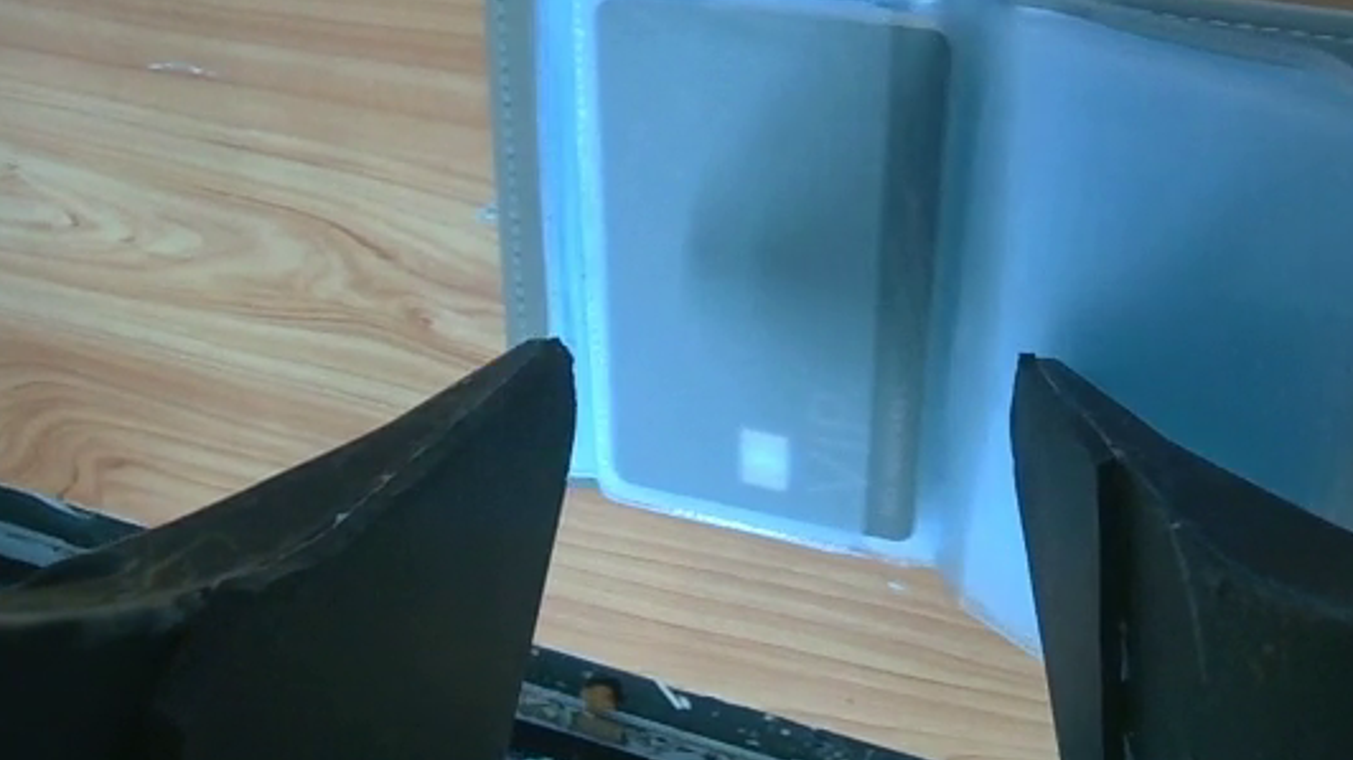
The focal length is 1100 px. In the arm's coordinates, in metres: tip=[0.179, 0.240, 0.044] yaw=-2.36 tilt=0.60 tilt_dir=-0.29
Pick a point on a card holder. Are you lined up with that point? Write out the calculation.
Card holder: at (891, 166)
Spot straight below the gripper: (832, 314)
Error right in the picture ≈ 0.009 m
Error up in the picture ≈ 0.025 m
Picture right, in the arm's axes = (cos(yaw), sin(yaw)) = (cos(-2.36), sin(-2.36)) = (-0.710, -0.704)
Picture up, in the arm's axes = (-sin(yaw), cos(yaw)) = (0.704, -0.710)
Move = error right * picture right + error up * picture up = 0.009 * (-0.710, -0.704) + 0.025 * (0.704, -0.710) = (0.011, -0.024) m
New position = tip + move = (0.179, 0.240) + (0.011, -0.024) = (0.190, 0.216) m
Distance to move = sqrt(0.011^2 + (-0.024)^2) = 0.026 m
Lined up (within 0.02 m)? 0.026 >= 0.02, so no
